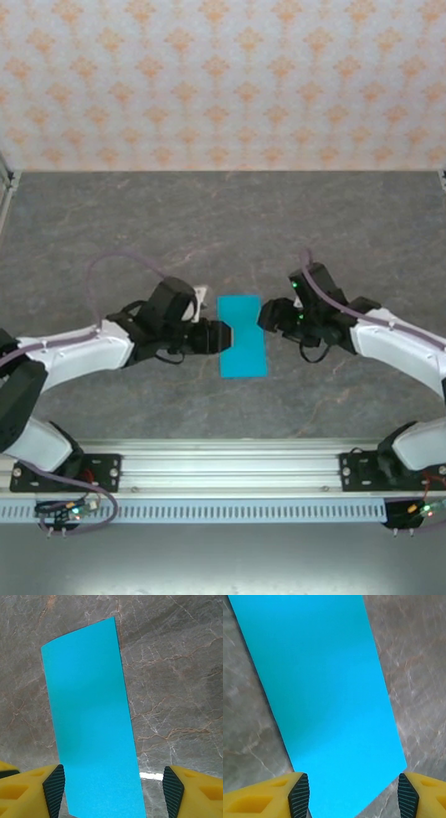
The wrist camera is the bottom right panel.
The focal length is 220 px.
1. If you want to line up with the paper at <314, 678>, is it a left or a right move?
left
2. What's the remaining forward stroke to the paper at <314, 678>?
7 cm
